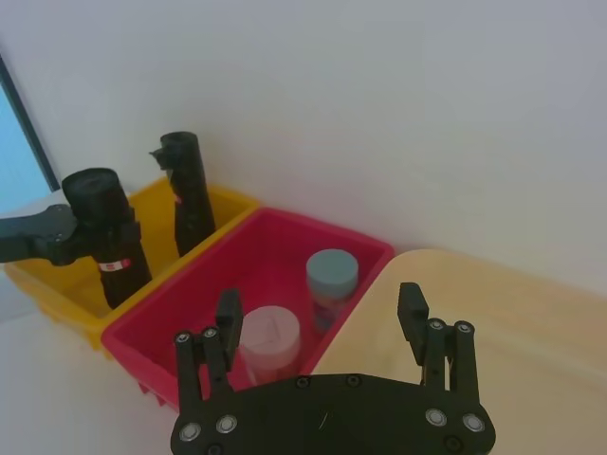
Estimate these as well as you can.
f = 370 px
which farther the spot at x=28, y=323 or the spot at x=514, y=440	the spot at x=28, y=323
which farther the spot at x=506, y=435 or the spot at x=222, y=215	the spot at x=222, y=215
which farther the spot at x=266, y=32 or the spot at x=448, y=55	the spot at x=266, y=32
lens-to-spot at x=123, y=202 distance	36.4 cm
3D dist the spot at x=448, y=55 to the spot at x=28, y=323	49.7 cm
